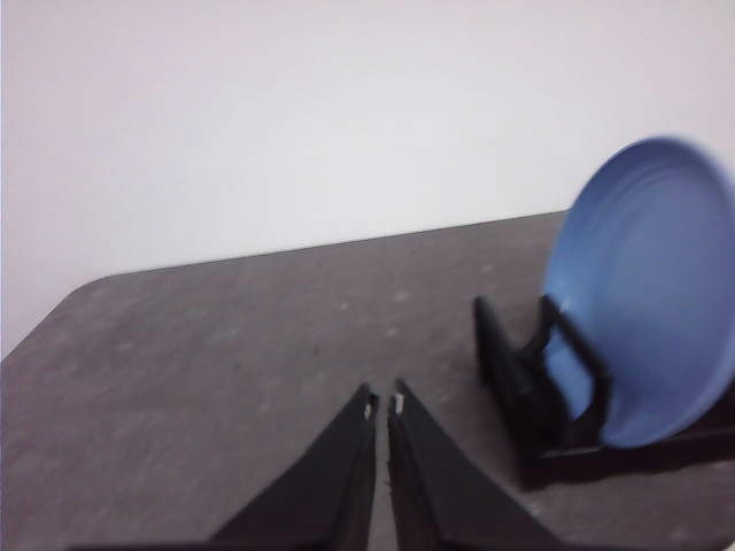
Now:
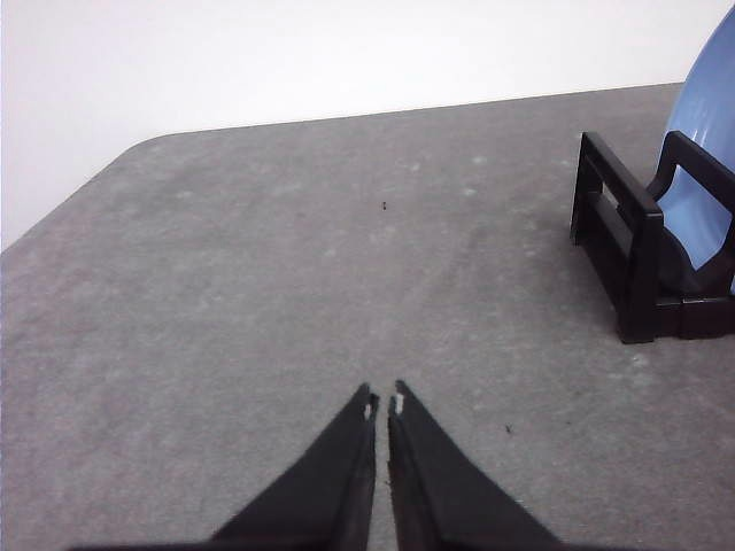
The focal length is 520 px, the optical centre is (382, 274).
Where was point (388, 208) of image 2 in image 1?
[319, 353]
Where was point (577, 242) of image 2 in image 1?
[483, 384]
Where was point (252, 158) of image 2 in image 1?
[191, 301]
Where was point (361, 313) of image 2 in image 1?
hidden
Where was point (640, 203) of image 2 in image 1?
[515, 377]
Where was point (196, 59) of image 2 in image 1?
[137, 208]
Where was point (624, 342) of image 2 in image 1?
[522, 491]
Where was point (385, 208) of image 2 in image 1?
[316, 353]
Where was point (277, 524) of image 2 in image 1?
on the gripper
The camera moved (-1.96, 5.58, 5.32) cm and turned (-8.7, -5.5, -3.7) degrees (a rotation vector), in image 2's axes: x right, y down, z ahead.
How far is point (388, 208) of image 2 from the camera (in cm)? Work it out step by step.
Same point in image 1: (319, 353)
Lens distortion: small
With the camera's turn undone = (319, 353) rotated by (8.7, 5.5, 3.7) degrees = (367, 271)
Disparity in y = 271 - 208 = 63 px
Pixels from centre = 271 - 274 = -3 px
Depth = (focal length · move down - pixels from centre · move ahead) / disparity = (520 · 5.58 - (-3) · 5.32) / 63 = (2901.6 - (-15.96)) / 63 = 2917.56 / 63 = 46.3 cm
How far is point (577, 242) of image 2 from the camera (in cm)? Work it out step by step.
Same point in image 1: (483, 384)
Lens distortion: small
With the camera's turn undone = (483, 384) rotated by (8.7, 5.5, 3.7) degrees = (528, 313)
Disparity in y = 313 - 242 = 71 px
Pixels from centre = 313 - 274 = 39 px
Depth = (focal length · move down - pixels from centre · move ahead) / disparity = (520 · 5.58 - 39 · 5.32) / 71 = (2901.6 - 207.48) / 71 = 2694.12 / 71 = 37.9 cm
